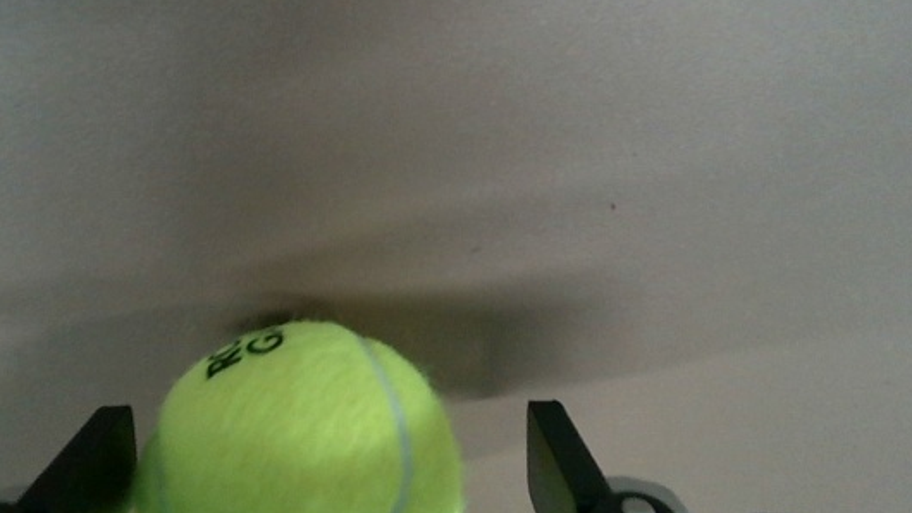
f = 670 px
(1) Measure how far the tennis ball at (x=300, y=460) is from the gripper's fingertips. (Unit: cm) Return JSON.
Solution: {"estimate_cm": 4.3}
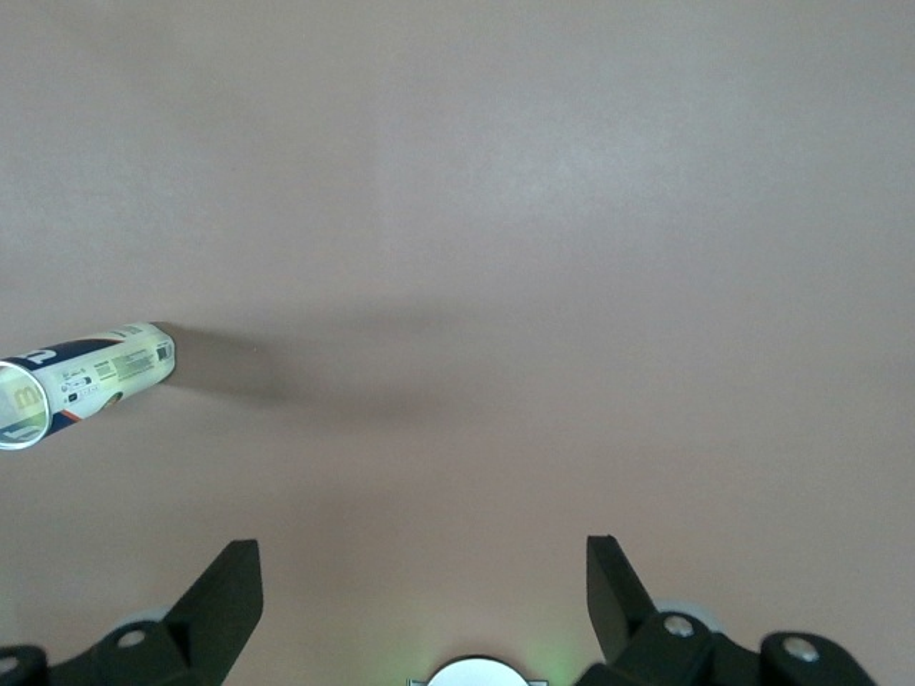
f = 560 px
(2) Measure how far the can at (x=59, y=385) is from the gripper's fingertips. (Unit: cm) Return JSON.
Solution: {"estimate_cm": 44.2}
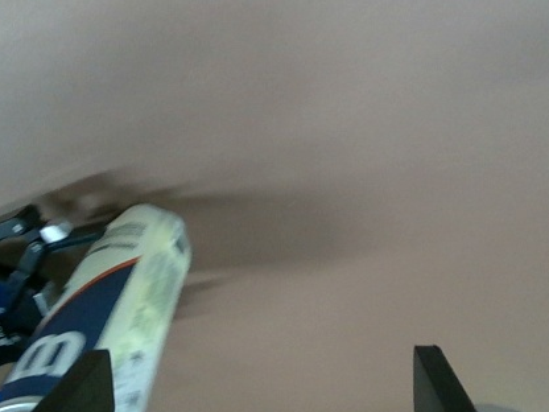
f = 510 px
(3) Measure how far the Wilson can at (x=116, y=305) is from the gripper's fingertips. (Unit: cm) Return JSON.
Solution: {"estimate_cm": 17.0}
